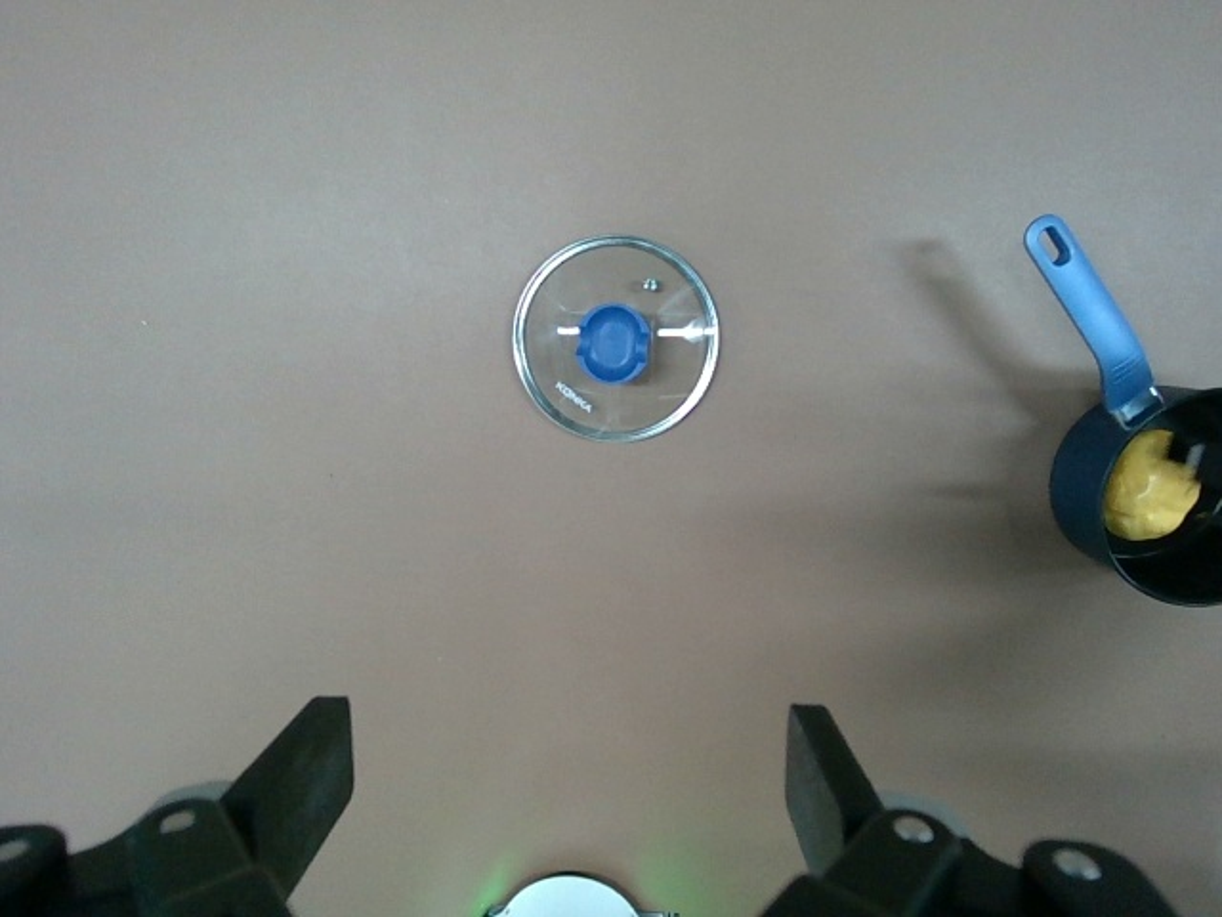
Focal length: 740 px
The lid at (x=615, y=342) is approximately 17cm in width.
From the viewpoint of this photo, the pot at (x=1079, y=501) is 58cm away.
